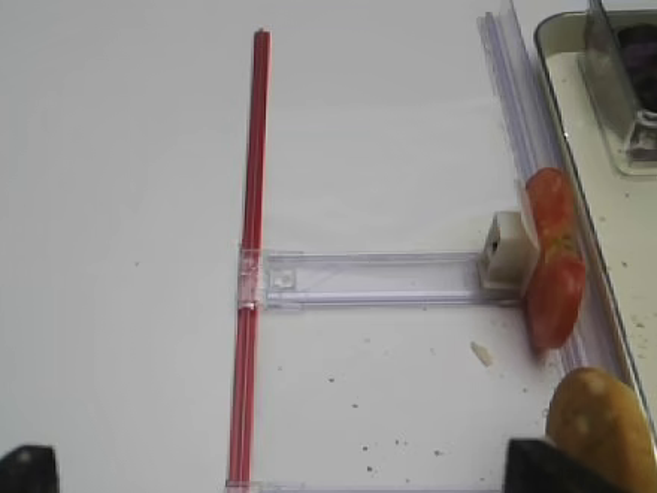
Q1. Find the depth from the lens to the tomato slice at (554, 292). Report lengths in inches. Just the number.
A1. 13.5

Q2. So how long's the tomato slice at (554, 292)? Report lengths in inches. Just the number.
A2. 1.9

